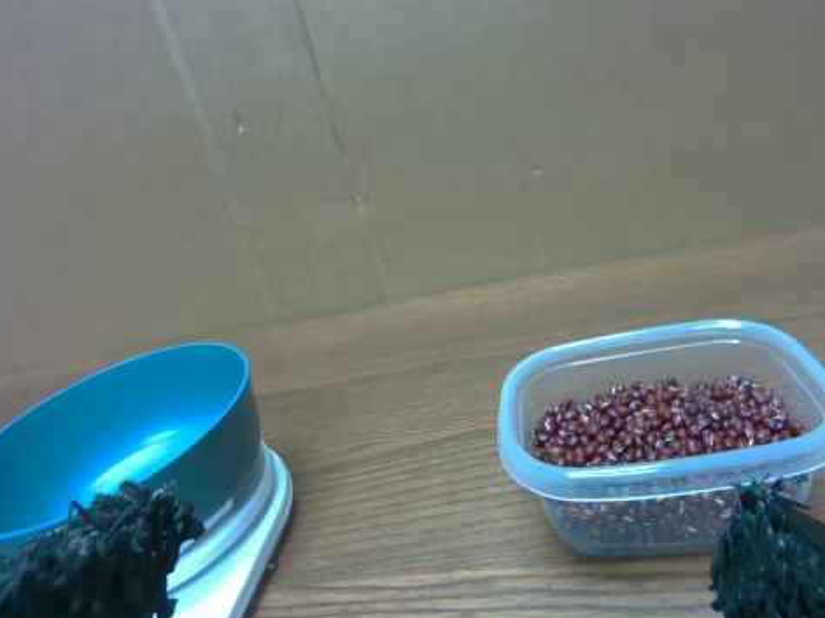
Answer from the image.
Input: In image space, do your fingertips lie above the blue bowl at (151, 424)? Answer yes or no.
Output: no
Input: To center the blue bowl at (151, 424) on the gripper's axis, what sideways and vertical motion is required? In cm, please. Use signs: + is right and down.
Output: [-21.8, 16.9]
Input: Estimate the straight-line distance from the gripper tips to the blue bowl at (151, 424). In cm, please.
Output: 37.7
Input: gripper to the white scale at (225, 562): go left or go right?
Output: left
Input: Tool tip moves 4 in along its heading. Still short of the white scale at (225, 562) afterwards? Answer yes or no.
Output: yes
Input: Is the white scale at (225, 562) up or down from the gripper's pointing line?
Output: down
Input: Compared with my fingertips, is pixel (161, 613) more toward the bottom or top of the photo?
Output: bottom
